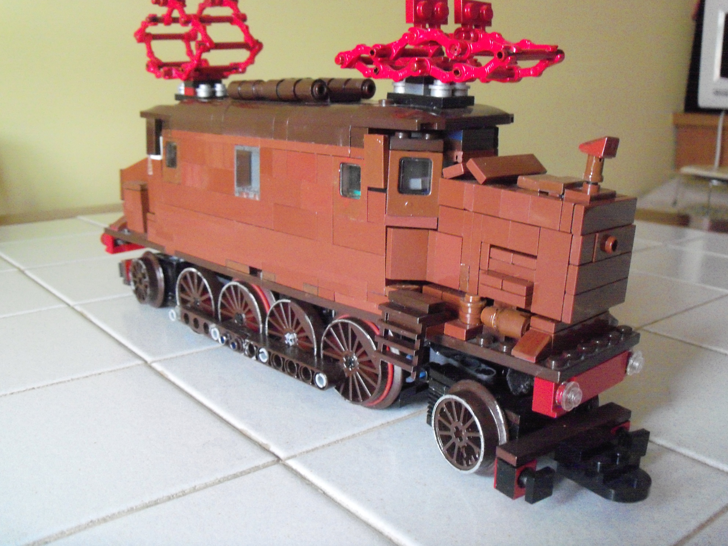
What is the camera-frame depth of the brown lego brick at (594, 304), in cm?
20.9
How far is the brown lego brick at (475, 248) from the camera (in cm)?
21.8
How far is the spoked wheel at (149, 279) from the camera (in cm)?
37.0
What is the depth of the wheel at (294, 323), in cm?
28.4
